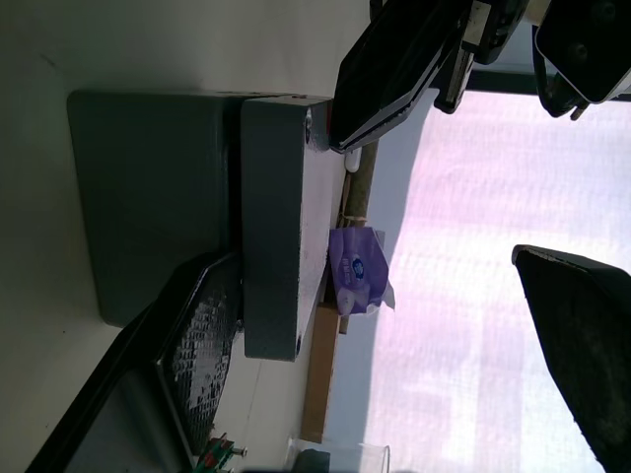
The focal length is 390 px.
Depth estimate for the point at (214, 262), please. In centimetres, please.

7.7 centimetres.

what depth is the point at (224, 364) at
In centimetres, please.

8.4 centimetres.

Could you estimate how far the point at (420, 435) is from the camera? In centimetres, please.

75.6 centimetres.

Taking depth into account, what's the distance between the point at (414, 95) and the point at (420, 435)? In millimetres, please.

787 millimetres.

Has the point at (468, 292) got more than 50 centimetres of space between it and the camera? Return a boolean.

True

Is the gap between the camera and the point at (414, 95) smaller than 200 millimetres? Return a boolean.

True

